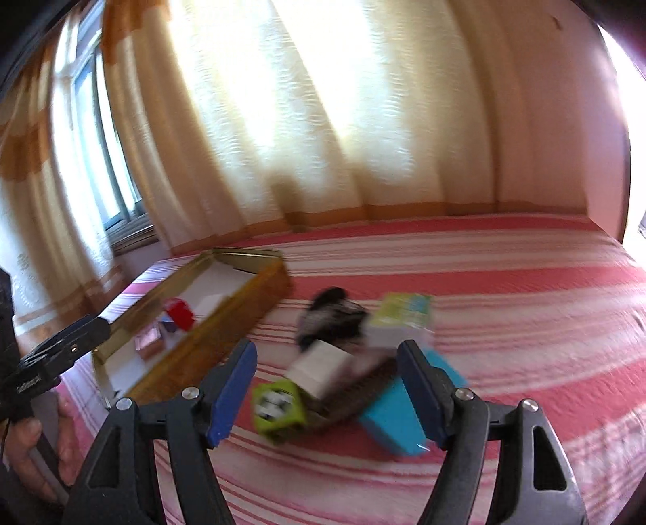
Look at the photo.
Of the two, pixel (294, 299) and pixel (185, 267), which one is farther back? -> Pixel (185, 267)
How far back from the lens is pixel (116, 217)? No need to be exact. -> 773 millimetres
Of pixel (367, 190) and pixel (376, 250), which lies nearer to the camera? -> Pixel (376, 250)
